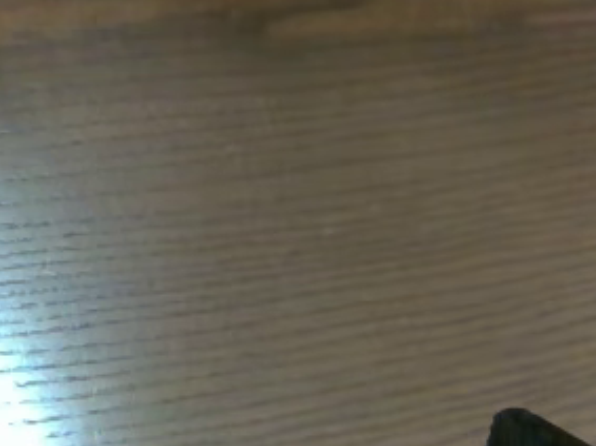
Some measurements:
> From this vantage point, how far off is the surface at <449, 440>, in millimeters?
239 millimeters
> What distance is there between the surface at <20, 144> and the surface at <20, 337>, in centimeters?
5.3 centimeters
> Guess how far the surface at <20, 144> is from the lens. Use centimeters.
16.3 centimeters
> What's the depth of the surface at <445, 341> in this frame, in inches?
9.0 inches
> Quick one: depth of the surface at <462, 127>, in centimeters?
20.8 centimeters
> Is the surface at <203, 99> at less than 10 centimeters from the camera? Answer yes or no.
no
